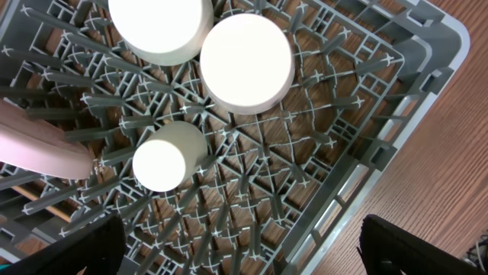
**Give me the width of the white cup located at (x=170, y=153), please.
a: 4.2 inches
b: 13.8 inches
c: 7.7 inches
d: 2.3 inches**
d

